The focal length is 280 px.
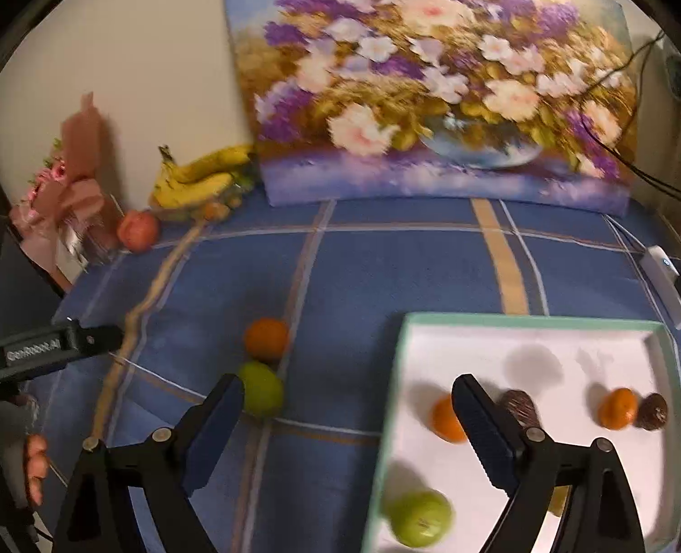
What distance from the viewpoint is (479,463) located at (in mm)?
141

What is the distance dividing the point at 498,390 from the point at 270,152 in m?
0.386

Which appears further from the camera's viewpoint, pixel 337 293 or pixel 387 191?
pixel 387 191

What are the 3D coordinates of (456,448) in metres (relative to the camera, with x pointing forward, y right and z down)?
(0.153, 0.081, 0.117)

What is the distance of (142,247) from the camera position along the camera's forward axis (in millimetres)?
406

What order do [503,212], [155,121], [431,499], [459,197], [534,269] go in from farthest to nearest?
[155,121], [459,197], [503,212], [534,269], [431,499]

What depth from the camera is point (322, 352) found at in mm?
227

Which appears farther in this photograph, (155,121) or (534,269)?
(155,121)

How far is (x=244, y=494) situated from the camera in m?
0.153

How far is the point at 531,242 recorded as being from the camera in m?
0.262

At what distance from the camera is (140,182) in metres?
0.496

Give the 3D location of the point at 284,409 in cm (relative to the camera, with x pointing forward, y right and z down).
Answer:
(19.9, -4.5, 10.4)

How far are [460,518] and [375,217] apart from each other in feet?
1.056

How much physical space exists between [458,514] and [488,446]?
0.118 meters

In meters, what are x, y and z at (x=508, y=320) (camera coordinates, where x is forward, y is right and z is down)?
(0.187, 0.131, 0.032)

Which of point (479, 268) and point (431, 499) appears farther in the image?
point (479, 268)

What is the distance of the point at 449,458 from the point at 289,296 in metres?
0.205

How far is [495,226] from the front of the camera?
290 mm

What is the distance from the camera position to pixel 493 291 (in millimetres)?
227

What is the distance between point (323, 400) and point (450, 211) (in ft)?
0.866

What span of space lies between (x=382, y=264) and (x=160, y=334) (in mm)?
267

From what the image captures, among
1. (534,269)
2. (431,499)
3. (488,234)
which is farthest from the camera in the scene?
(488,234)

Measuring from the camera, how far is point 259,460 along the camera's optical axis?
172 millimetres
